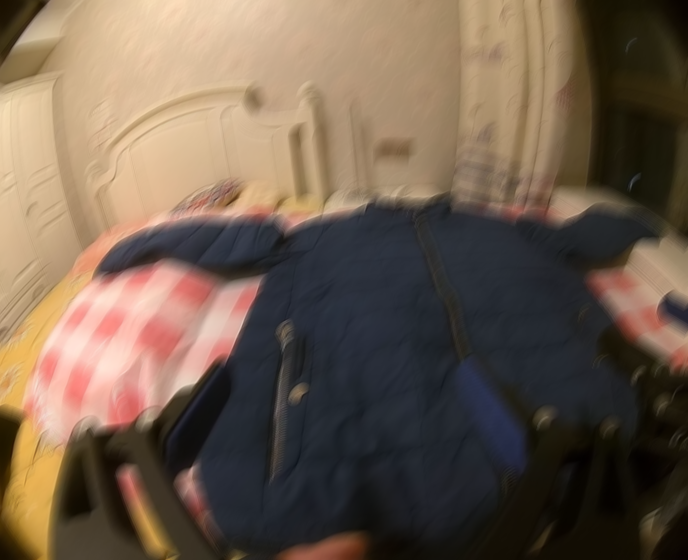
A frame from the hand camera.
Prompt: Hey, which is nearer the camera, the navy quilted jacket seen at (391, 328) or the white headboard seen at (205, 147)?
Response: navy quilted jacket

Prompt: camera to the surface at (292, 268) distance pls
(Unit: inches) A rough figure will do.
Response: 17

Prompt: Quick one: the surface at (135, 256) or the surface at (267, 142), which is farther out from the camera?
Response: surface at (267, 142)

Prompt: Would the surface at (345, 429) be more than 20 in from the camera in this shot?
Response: No

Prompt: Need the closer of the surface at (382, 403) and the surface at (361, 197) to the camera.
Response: surface at (382, 403)

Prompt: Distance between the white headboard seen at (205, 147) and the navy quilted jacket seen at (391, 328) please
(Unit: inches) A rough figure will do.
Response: 54

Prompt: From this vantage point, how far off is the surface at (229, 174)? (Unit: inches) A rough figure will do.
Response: 50

